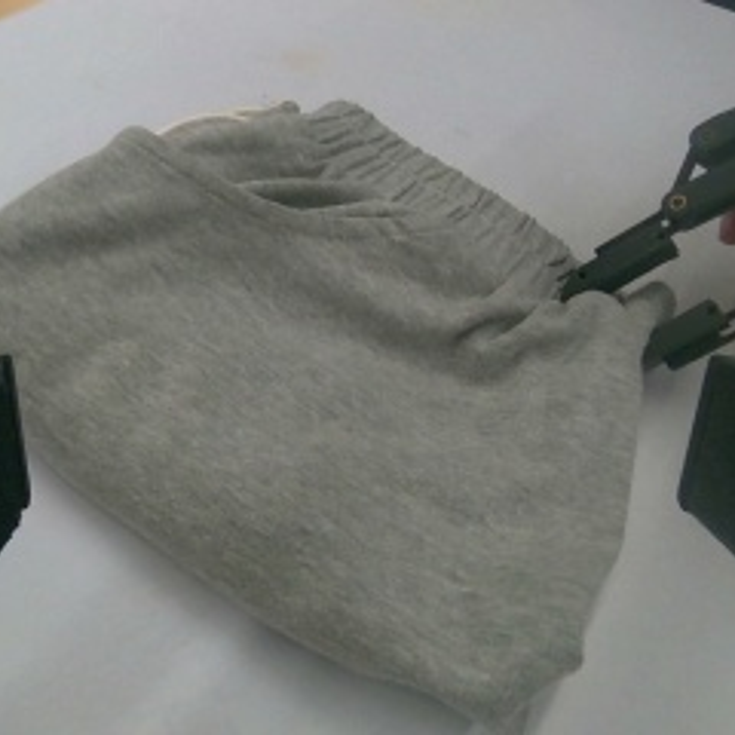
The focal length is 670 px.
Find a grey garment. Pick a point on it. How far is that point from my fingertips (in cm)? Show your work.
Where the fingertips would meet: at (341, 379), depth ≈ 11.2 cm
Grey garment: at (323, 393), depth ≈ 20.7 cm
Ahead = object depth − fingertip depth = 20.7 − 11.2 = 9.5 cm
Right of the fingertips ≈ 0.3 cm
Down from the fingertips ≈ 0.6 cm
Straight-line distance = √(ahead² + right² + down²) = √(9.5² + 0.3² + 0.6²) = 9.5 cm
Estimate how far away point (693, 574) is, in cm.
20.4
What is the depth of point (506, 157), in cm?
31.9
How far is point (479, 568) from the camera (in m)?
0.174
